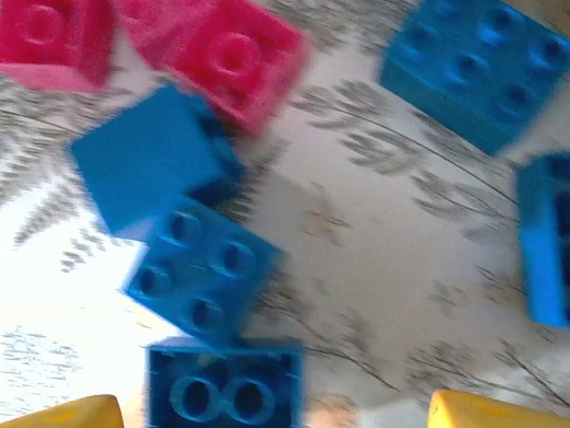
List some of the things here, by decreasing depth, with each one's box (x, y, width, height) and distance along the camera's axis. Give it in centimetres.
1. blue toy brick: [70, 84, 175, 157]; 12.2 cm
2. blue toy brick: [126, 196, 155, 152]; 11.1 cm

